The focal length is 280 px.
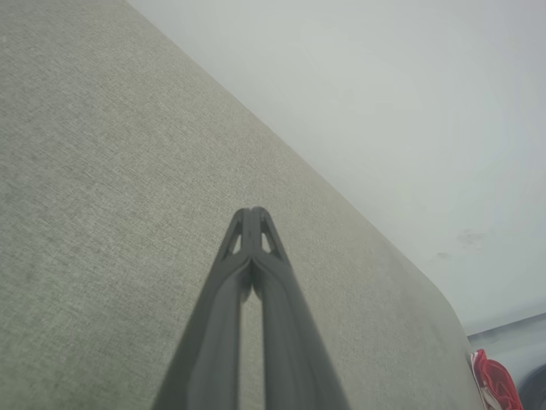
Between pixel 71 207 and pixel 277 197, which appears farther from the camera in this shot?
pixel 277 197

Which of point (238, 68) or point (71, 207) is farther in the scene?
point (238, 68)

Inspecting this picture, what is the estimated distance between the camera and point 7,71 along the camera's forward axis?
0.563 ft

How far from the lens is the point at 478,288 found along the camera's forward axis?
0.928 m

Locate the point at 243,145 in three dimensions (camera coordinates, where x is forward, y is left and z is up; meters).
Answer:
(0.332, 0.036, 0.072)

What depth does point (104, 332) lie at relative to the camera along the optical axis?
146 millimetres

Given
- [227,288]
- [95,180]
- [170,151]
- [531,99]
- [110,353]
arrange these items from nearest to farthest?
[227,288]
[110,353]
[95,180]
[170,151]
[531,99]

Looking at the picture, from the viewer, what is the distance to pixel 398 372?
1.028ft

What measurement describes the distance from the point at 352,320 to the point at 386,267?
174 mm

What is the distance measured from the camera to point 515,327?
1.039 metres

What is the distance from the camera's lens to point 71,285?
5.68 inches

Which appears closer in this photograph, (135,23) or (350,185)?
(135,23)

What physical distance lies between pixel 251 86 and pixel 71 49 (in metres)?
0.415

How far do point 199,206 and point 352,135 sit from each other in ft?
1.666

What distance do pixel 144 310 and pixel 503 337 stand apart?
1.383m

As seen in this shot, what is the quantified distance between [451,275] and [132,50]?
40.61 inches

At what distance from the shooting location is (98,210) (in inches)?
6.72

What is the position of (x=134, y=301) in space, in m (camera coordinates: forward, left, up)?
(0.163, 0.082, -0.057)

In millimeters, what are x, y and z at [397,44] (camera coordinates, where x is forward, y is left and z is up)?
(519, -238, 308)

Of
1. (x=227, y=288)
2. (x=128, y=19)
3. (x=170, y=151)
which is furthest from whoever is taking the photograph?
(x=128, y=19)

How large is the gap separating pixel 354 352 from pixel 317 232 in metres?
0.132

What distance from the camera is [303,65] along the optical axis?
0.558 m

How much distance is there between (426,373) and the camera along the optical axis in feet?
1.178
